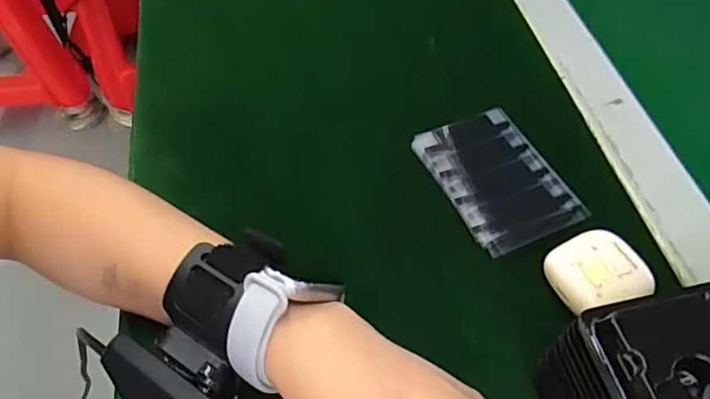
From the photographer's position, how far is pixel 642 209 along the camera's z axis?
328 millimetres

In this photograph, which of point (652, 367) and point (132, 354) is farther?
point (132, 354)

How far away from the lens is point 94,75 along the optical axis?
1299 mm

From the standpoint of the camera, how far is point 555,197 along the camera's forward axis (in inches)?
12.85

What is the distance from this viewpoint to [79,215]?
0.847 ft

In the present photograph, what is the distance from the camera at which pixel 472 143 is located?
0.352 m

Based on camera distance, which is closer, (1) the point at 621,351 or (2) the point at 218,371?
(1) the point at 621,351

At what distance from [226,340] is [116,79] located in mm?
1221

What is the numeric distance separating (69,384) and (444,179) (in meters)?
0.643

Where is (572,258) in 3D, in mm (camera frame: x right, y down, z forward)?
(114, 31, 286)

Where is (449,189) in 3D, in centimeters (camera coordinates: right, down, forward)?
(5.8, -0.6, 33.1)

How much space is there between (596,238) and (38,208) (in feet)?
0.961

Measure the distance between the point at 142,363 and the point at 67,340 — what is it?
0.579 meters

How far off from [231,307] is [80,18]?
1209 mm

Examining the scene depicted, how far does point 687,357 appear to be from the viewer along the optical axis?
0.639 ft

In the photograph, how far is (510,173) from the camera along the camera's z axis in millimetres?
337

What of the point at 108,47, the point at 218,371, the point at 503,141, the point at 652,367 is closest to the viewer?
the point at 652,367

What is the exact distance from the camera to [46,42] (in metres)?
1.251

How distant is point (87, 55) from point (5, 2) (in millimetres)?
195

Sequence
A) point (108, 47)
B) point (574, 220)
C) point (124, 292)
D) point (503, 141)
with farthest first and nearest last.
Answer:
point (108, 47)
point (503, 141)
point (574, 220)
point (124, 292)

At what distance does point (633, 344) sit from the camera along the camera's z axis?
0.649ft

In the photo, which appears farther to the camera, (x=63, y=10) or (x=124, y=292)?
(x=63, y=10)

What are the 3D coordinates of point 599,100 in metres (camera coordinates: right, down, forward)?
(0.170, -0.069, 0.378)
